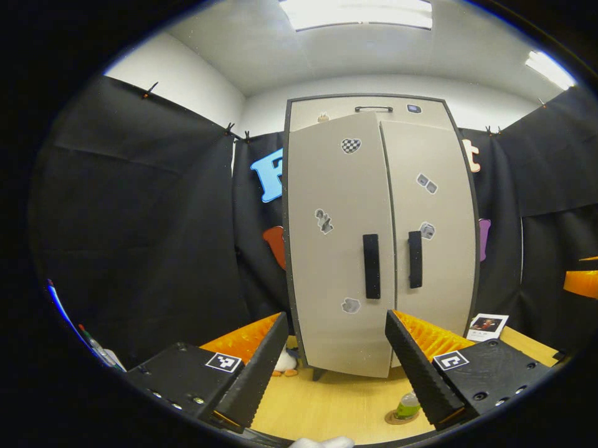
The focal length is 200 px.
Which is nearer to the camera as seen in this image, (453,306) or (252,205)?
(453,306)

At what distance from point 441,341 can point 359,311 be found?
36.8 cm

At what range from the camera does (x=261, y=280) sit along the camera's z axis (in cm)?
121.6

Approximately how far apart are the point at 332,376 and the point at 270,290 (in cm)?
76.3

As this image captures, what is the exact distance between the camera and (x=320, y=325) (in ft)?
1.439

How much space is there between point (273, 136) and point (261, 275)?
1014 millimetres

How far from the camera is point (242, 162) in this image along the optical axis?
1.249m

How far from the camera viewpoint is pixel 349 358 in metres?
0.404

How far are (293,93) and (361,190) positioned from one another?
1877 millimetres

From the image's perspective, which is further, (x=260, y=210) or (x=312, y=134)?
(x=260, y=210)

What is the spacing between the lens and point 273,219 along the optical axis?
47.34 inches

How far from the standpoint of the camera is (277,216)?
1.192m

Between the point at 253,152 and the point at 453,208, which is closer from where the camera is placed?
the point at 453,208

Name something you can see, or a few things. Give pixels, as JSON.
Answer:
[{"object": "green bottle", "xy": [407, 406]}, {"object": "wooden table", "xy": [337, 405]}]

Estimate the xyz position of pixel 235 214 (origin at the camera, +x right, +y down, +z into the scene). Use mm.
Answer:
(-402, -69, 1228)

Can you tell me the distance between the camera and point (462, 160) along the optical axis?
0.369 metres

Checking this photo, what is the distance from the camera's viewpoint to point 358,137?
0.418 meters

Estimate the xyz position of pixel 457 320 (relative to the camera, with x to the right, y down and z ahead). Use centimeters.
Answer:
(40.5, 30.1, 35.1)
